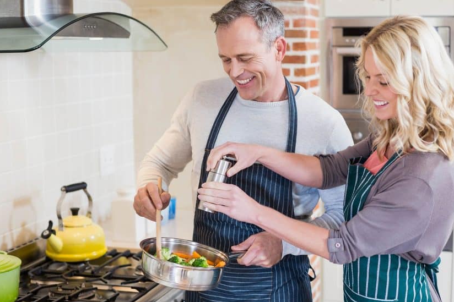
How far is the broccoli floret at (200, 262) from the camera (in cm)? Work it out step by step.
Endpoints: (190, 261), (208, 262)
Actual size ≈ 4.7 cm
Size in pixels = √((208 - 190)² + (262 - 261)²) = 18 px
Focal length ≈ 680 px
Depth = focal length · actual size / size in pixels = 680 · 4.7 / 18 = 177.6 cm
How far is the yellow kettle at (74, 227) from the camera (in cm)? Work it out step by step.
Endpoints: (75, 183), (75, 262)
Actual size ≈ 30.1 cm
Size in pixels = 262 - 183 = 79 px
Depth = focal length · actual size / size in pixels = 680 · 30.1 / 79 = 259.1 cm
